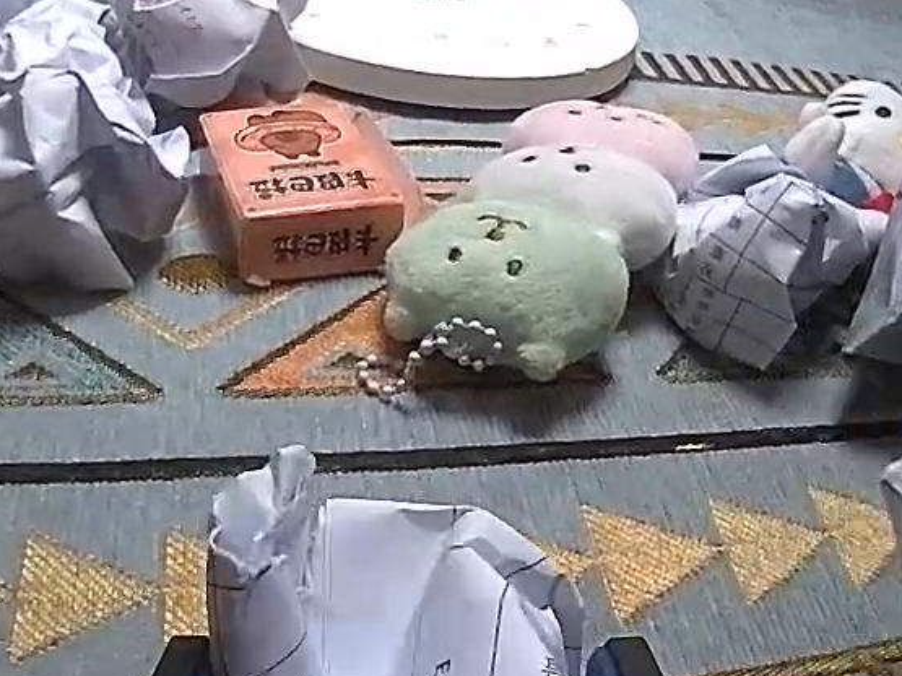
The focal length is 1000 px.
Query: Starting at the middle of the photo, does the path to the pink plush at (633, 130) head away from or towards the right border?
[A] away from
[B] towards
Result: [B] towards
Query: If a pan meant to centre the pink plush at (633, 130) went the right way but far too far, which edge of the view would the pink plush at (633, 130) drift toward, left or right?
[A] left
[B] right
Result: [A] left
